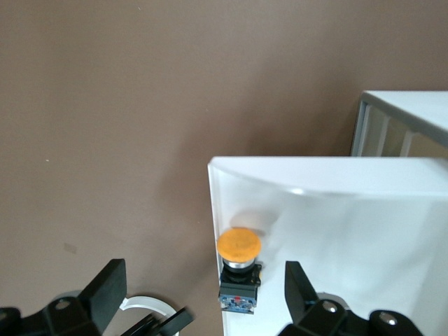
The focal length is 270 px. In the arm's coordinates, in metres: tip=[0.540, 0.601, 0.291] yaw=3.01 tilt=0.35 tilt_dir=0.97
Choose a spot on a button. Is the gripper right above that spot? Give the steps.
Button: at (239, 264)
Going straight down, the gripper lands at: (227, 199)
Gap right in the image ≈ 0.012 m
Gap up in the image ≈ -0.056 m
Image right, in the arm's axes = (cos(yaw), sin(yaw)) = (cos(3.01), sin(3.01)) = (-0.991, 0.131)
Image up, in the arm's axes = (-sin(yaw), cos(yaw)) = (-0.131, -0.991)
Move = gap right × image right + gap up × image up = 0.012 × (-0.991, 0.131) + (-0.056) × (-0.131, -0.991) = (-0.005, 0.057) m
Goal = tip + move = (0.540, 0.601) + (-0.005, 0.057) = (0.535, 0.658) m
Length of the move = √((-0.005)² + 0.057²) = 0.057 m
Lined up (within 0.02 m)? 0.057 ≥ 0.02, so no
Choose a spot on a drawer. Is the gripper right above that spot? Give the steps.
Drawer: at (349, 217)
Going straight down, the gripper lands at: (227, 199)
Gap right in the image ≈ 0.101 m
Gap up in the image ≈ -0.005 m
Image right, in the arm's axes = (cos(yaw), sin(yaw)) = (cos(3.01), sin(3.01)) = (-0.991, 0.131)
Image up, in the arm's axes = (-sin(yaw), cos(yaw)) = (-0.131, -0.991)
Move = gap right × image right + gap up × image up = 0.101 × (-0.991, 0.131) + (-0.005) × (-0.131, -0.991) = (-0.099, 0.018) m
Goal = tip + move = (0.540, 0.601) + (-0.099, 0.018) = (0.441, 0.619) m
Length of the move = √((-0.099)² + 0.018²) = 0.101 m
Lined up (within 0.02 m)? 0.101 ≥ 0.02, so no
